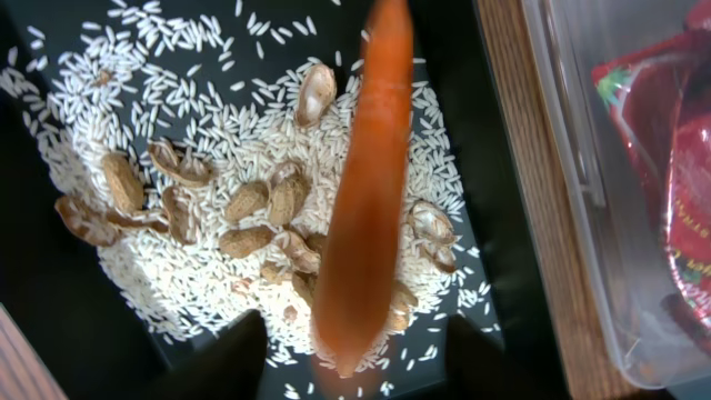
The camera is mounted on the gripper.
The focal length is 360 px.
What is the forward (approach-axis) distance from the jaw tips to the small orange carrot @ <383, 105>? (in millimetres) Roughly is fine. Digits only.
75
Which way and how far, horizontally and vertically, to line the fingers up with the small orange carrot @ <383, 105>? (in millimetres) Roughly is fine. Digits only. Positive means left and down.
[-12, -43]
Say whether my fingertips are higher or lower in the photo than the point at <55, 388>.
higher
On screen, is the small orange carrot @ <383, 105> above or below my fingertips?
above
